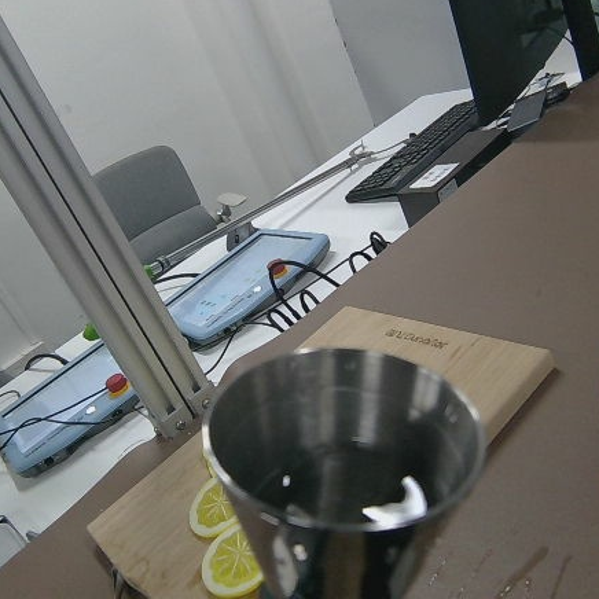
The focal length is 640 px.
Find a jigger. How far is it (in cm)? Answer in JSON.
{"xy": [345, 454], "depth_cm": 21.0}
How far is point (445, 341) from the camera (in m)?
0.551
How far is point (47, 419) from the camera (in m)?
0.935
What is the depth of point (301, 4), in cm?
231.3
